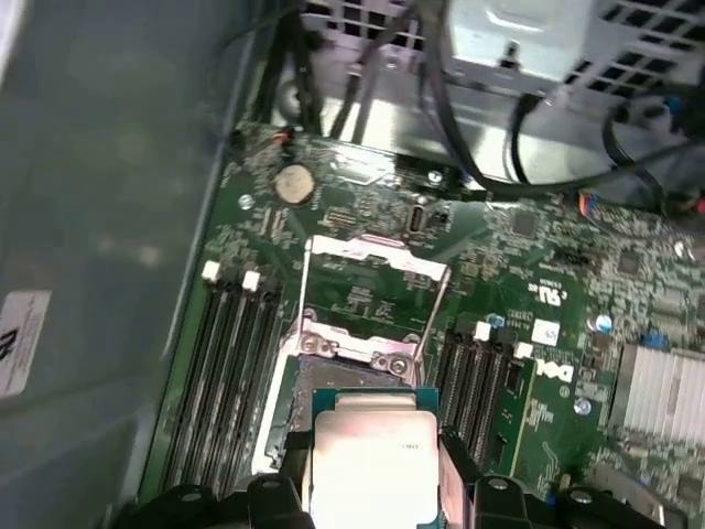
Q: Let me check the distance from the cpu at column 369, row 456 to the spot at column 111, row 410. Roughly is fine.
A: 11 centimetres
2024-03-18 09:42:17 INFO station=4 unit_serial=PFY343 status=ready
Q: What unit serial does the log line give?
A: PFY343
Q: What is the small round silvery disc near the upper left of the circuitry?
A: A coin cell battery
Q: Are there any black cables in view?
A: Yes, black cables run across the top of the photo.
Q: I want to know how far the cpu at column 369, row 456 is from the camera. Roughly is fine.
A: 15 centimetres
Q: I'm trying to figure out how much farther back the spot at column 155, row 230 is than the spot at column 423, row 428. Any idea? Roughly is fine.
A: 3 centimetres
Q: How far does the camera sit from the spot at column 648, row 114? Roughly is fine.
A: 25 centimetres
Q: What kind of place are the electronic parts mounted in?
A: Inside an open metal computer case
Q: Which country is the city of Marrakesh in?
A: Morocco
